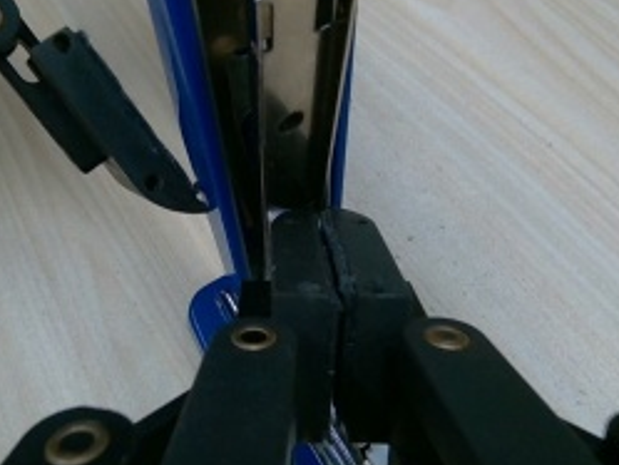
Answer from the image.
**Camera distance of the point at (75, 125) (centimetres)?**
I'd say 9.5 centimetres.

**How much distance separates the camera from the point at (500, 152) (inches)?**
Roughly 7.7 inches.

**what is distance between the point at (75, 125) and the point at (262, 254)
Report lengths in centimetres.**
Close to 4.1 centimetres.

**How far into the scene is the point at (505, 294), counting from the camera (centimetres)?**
About 17.5 centimetres from the camera.

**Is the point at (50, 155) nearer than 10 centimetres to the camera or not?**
no

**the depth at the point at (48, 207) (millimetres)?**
194 millimetres, roughly.

